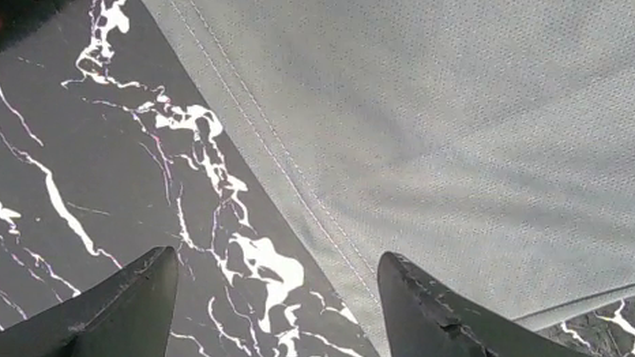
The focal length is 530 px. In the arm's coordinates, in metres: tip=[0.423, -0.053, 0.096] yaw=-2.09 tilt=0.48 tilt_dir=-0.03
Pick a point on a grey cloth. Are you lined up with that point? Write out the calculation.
Grey cloth: pixel (455, 60)
Where the gripper would land: (326, 158)
Error right in the image ≈ 0.046 m
Error up in the image ≈ 0.045 m
Image right, in the arm's axes = (cos(yaw), sin(yaw)) = (cos(-2.09), sin(-2.09)) = (-0.496, -0.868)
Image up, in the arm's axes = (-sin(yaw), cos(yaw)) = (0.868, -0.496)
Move = error right × image right + error up × image up = 0.046 × (-0.496, -0.868) + 0.045 × (0.868, -0.496) = (0.016, -0.062) m
Target = tip + move = (0.423, -0.053) + (0.016, -0.062) = (0.439, -0.115) m
Length of the move = √(0.016² + (-0.062)²) = 0.064 m
Lined up (within 0.02 m)? 0.064 ≥ 0.02, so no
